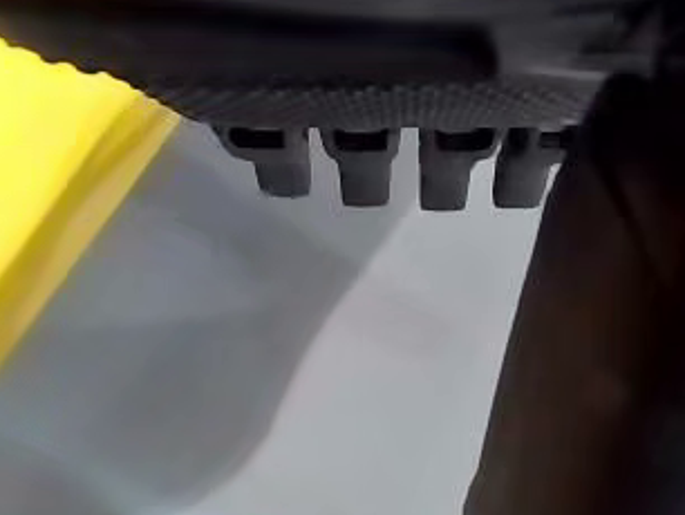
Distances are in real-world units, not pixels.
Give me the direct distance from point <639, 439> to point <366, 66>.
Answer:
Straight-line distance, point <639, 439> to point <366, 66>: 37 mm.
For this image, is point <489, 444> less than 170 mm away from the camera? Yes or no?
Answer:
yes
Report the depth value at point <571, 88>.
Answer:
Point <571, 88> lies at roughly 61 mm from the camera.
